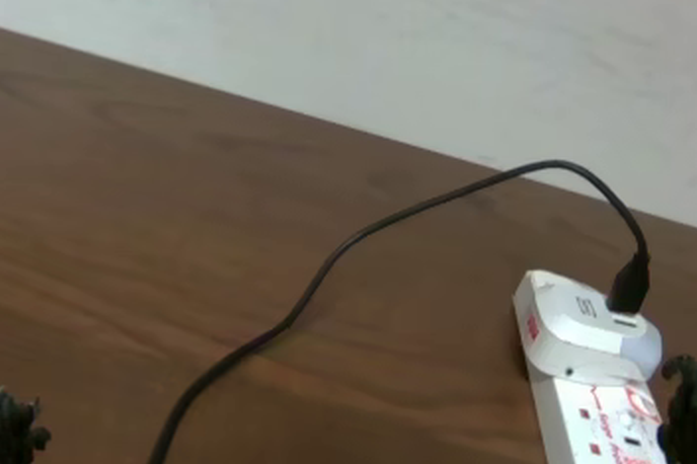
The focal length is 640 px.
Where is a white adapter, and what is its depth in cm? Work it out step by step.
Pixel: (593, 348)
Edges: (541, 433), (657, 409)
Span in the image = sqrt((657 - 541)^2 + (433 - 409)^2) = 118 px
Actual span: about 5.9 cm
Depth = focal length * actual span / span in the image = 640 * 5.9 / 118 = 32.0 cm
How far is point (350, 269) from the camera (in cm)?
40.4
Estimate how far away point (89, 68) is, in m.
0.562
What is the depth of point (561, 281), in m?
0.387
